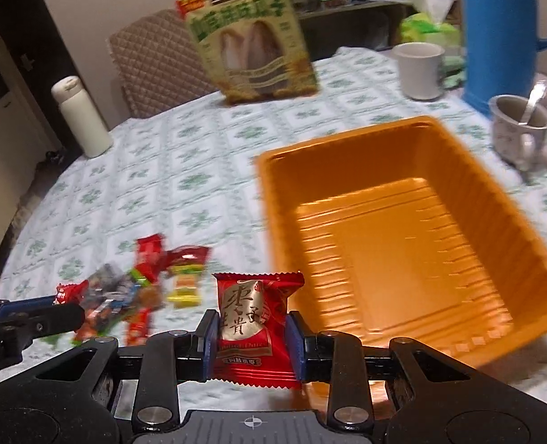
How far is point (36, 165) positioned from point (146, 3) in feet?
7.029

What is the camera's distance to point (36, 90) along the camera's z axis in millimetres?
2414

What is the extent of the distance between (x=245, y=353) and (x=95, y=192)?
20.57 inches

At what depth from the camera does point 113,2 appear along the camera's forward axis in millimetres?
1059

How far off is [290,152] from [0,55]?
3283 mm

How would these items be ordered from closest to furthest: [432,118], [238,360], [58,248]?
[238,360] → [432,118] → [58,248]

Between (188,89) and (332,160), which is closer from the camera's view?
(332,160)

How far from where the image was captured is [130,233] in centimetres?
42.3

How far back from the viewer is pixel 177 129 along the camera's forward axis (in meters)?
0.625

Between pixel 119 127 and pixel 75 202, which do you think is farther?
pixel 119 127

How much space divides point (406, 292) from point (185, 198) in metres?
0.310

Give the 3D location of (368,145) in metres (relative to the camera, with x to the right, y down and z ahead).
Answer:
(0.105, -0.085, 0.353)

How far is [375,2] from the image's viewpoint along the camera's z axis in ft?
3.266

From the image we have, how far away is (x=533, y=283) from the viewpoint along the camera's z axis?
7.89 inches

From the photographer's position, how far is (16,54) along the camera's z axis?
2.131 metres

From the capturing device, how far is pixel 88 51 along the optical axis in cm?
117.5

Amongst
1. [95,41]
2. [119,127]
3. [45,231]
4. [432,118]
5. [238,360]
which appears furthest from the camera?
[95,41]

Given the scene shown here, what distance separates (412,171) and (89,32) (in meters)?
1.425

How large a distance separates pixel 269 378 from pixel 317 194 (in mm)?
279

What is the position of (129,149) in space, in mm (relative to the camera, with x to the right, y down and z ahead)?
(-283, -147, 612)

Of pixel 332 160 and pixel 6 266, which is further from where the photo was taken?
pixel 6 266

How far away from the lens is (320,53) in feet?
4.529

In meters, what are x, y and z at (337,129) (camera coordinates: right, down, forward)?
(0.097, -0.139, 0.486)
